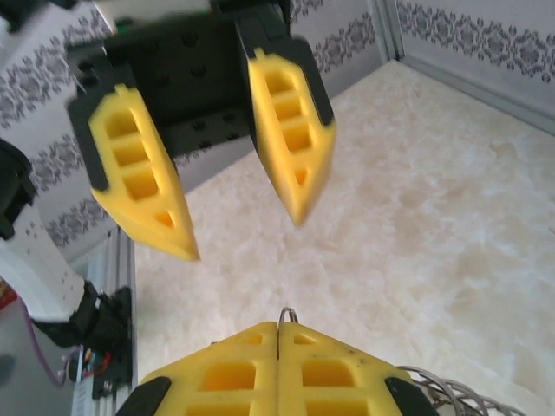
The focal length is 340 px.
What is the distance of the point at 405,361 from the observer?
37.8 centimetres

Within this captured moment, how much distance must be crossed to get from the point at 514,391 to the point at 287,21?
379 mm

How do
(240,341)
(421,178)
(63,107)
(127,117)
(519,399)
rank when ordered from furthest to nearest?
(63,107), (421,178), (519,399), (127,117), (240,341)

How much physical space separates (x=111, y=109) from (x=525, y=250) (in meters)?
0.450

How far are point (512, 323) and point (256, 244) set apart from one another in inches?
14.75

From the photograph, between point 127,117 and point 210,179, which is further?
point 210,179

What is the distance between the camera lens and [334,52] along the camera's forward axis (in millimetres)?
755

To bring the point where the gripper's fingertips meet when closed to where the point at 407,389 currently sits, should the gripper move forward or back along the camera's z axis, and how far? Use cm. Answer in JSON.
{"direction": "back", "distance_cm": 3.4}

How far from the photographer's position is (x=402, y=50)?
2.505ft

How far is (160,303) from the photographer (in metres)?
0.606

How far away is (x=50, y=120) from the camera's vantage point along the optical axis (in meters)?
0.650

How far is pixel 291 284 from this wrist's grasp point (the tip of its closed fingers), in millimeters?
422

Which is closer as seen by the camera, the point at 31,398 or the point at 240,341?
the point at 240,341

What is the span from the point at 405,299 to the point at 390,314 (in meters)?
0.026

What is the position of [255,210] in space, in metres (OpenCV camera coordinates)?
(-0.042, -0.003, 0.648)

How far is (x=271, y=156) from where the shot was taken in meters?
0.139

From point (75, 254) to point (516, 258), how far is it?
89.3cm

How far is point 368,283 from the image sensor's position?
1.491 feet

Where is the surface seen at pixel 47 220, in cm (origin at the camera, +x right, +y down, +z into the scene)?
(-52.2, 2.0, 76.5)

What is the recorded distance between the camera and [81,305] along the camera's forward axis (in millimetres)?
507

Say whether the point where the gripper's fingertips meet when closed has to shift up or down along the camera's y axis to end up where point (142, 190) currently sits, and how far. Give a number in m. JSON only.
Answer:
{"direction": "up", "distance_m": 0.043}

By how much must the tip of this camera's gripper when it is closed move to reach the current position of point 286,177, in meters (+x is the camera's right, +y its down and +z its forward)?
(0.003, -0.048, 0.031)

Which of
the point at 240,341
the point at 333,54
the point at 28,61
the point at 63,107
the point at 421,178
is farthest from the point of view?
the point at 333,54

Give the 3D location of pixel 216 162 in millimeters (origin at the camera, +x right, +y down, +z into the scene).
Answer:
(-146, -117, 812)

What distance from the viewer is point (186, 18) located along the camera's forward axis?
142 millimetres

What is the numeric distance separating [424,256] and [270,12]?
386mm
